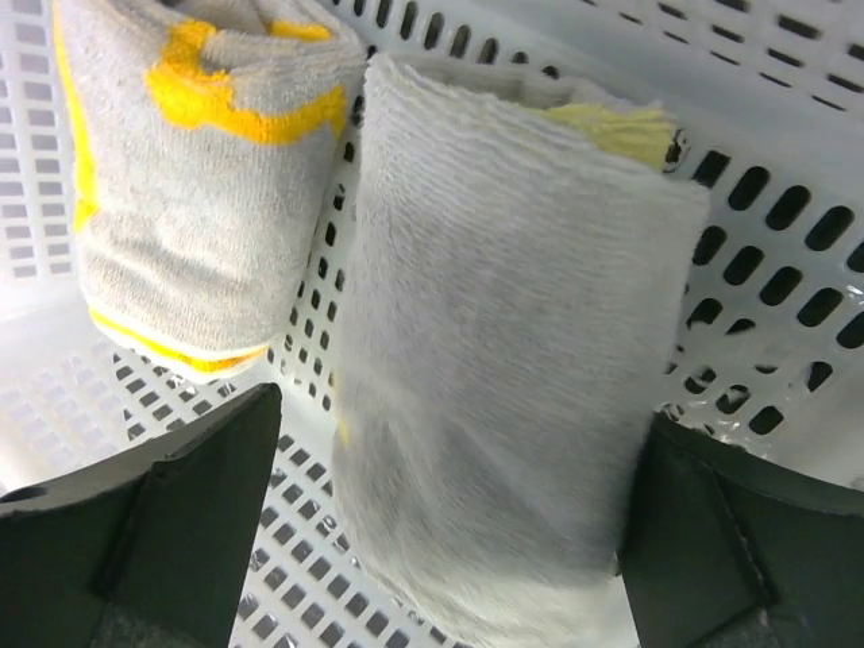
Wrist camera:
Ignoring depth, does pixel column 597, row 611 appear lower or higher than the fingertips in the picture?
lower
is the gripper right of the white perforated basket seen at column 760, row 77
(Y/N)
N
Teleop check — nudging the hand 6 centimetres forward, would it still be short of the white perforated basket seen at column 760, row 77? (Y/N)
N
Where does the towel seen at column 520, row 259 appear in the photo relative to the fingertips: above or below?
above
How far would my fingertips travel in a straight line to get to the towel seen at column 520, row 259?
6 centimetres
